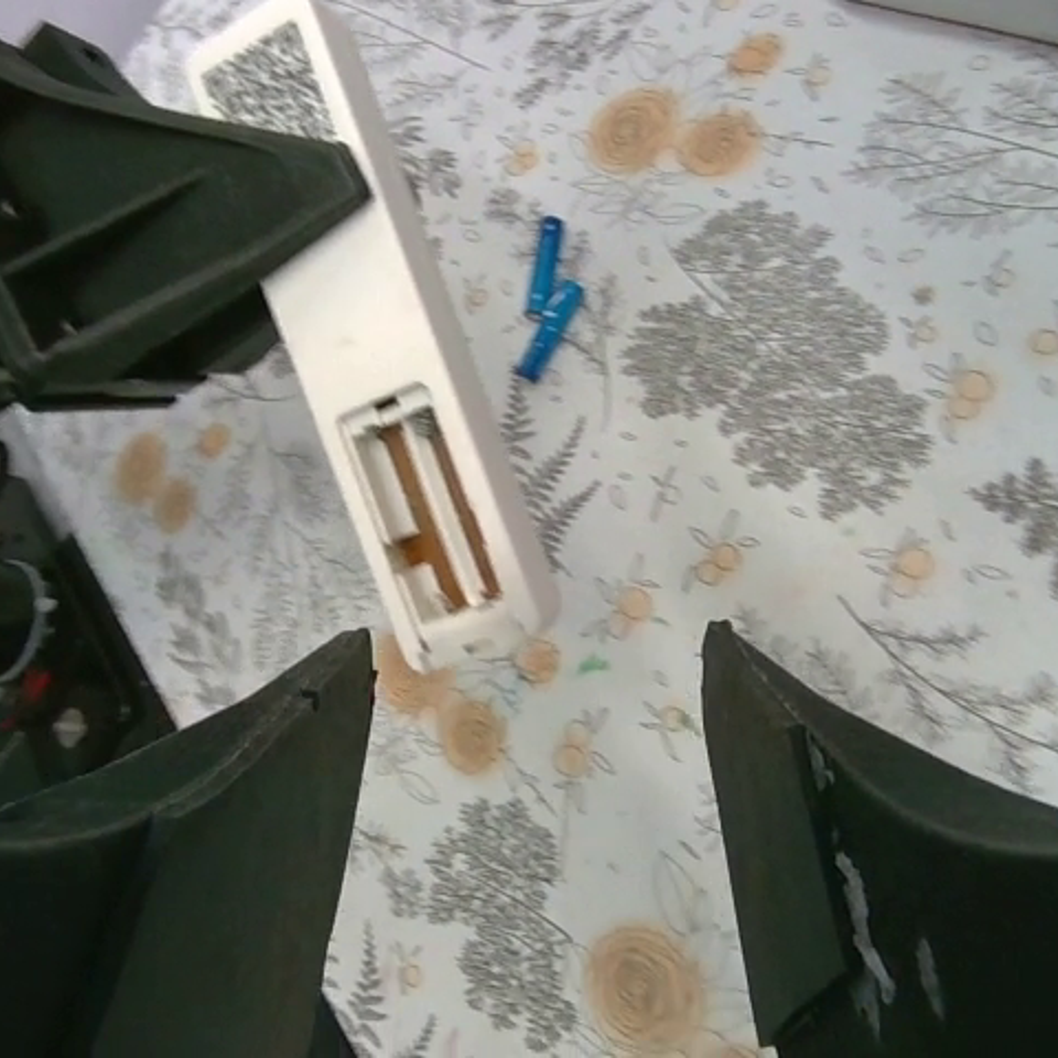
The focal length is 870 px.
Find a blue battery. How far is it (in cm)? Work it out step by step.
Pixel: (560, 309)
Opposite edges: (524, 378), (575, 283)
Apparent size = sqrt((575 - 524)^2 + (378 - 283)^2) = 108 px
Real size ≈ 4.3 cm
Distance = focal length * real size / apparent size = 870 * 4.3 / 108 = 34.6 cm
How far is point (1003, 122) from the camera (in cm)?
28.7
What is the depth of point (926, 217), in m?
0.293
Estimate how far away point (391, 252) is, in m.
0.182
